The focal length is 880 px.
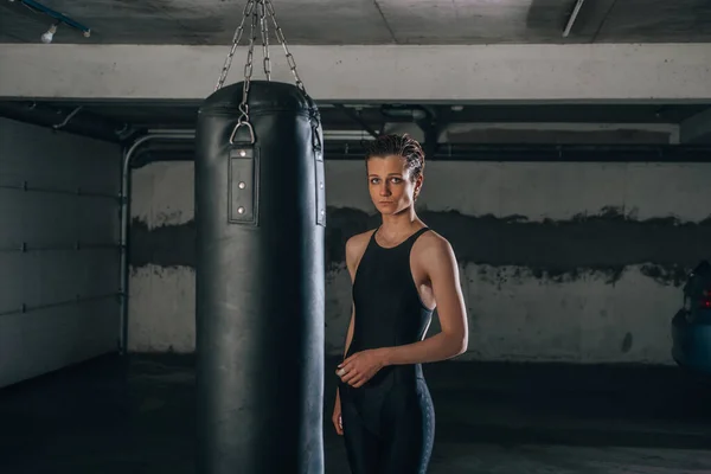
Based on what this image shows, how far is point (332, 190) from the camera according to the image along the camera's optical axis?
32.4 feet

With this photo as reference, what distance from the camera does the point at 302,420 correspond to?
9.75ft

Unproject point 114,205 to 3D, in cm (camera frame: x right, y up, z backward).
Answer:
(-271, 35, -992)

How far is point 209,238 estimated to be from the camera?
295 cm

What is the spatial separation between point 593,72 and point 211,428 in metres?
4.13

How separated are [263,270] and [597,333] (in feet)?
23.9

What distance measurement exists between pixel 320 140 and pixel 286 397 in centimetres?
92

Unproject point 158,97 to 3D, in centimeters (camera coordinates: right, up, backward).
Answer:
(-142, 100, -634)

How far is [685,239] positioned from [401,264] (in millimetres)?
7382

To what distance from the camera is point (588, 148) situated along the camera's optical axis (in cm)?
912

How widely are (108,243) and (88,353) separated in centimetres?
125

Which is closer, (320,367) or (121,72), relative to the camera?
(320,367)

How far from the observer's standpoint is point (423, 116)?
8250 mm

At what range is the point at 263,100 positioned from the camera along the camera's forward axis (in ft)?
9.67

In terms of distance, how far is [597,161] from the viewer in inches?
368

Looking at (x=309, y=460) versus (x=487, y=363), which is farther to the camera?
(x=487, y=363)

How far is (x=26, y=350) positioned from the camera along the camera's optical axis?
8.05 m

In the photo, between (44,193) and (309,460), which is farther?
(44,193)

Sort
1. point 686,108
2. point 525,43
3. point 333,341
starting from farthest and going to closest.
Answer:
point 333,341 > point 686,108 > point 525,43

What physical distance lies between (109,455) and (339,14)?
9.99 ft

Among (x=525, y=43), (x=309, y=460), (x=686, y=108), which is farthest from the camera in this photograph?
(x=686, y=108)

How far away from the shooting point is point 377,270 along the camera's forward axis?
9.71 feet

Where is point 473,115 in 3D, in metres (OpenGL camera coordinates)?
(1.22, 1.26, -9.16)
